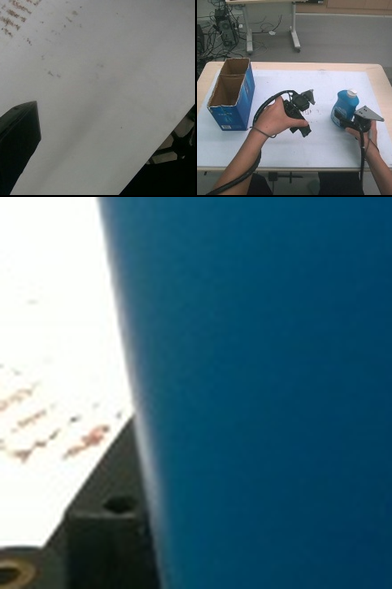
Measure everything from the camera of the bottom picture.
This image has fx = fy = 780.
Depth to the surface at [308, 255], please. Measure in inches. Digits only.
1.6
Depth to the surface at [12, 469], please. Measure in inches. Digits only.
8.3
Depth to the surface at [297, 252], please. Measure in inches. Digits only.
1.6
Depth to the surface at [351, 487], please. Measure in inches. Digits only.
1.8
Depth to the surface at [336, 501], please. Measure in inches. Digits only.
1.9
Depth to the surface at [212, 391], please. Measure in inches. Digits only.
1.8
Quick one: depth of the surface at [58, 355] (inches)? Digits only.
10.2
